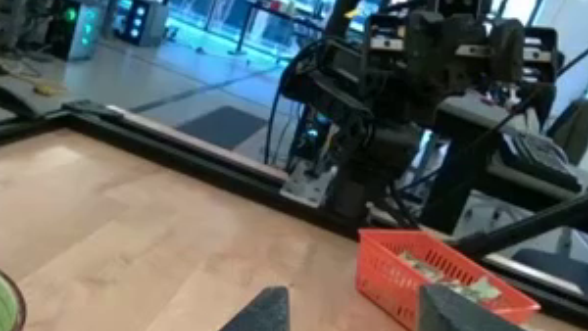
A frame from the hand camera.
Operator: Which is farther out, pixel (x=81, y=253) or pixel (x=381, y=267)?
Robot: pixel (x=381, y=267)
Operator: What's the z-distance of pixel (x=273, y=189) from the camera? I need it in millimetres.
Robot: 801 mm
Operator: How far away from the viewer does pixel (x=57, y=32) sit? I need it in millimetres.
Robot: 4378 mm
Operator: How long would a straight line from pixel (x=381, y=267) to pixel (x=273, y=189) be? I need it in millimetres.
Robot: 239 mm
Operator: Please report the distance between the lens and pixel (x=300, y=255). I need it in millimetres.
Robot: 664 mm
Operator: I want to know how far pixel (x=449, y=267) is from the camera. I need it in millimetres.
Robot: 657 mm
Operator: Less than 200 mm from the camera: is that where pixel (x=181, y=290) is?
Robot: no
